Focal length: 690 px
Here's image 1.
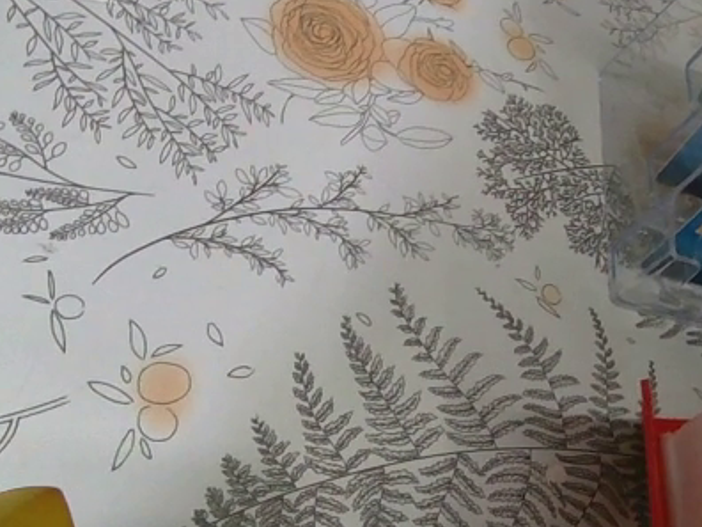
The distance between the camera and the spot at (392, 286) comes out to 21 cm.
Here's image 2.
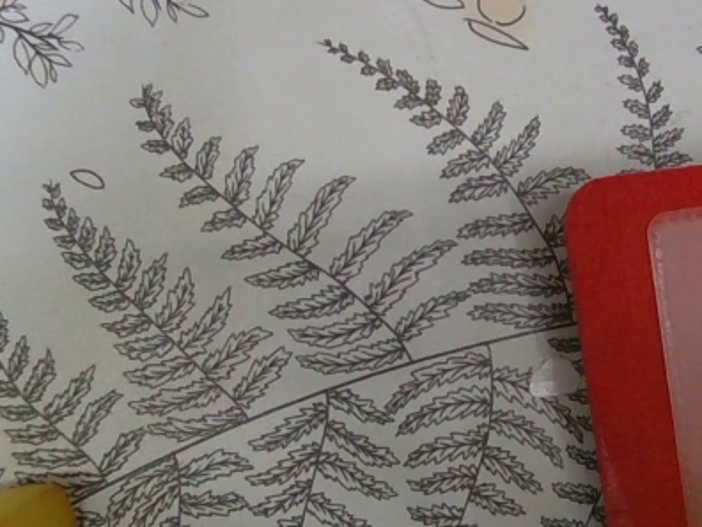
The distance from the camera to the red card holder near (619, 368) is 9 cm.
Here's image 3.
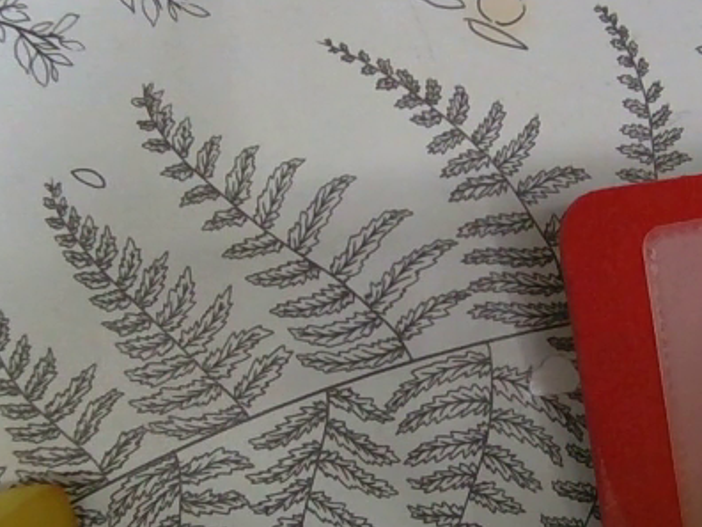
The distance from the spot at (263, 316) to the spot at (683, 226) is 6 cm.
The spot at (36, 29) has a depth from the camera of 11 cm.
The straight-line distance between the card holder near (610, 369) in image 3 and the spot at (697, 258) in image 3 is 2 cm.
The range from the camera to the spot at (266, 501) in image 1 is 18 cm.
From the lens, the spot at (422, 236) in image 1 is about 22 cm away.
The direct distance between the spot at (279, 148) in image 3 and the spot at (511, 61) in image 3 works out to 4 cm.
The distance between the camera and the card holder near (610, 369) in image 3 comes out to 9 cm.
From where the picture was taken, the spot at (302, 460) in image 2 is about 10 cm away.
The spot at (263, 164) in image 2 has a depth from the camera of 10 cm.
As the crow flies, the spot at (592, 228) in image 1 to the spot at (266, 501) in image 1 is 15 cm.
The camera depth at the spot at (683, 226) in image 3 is 10 cm.
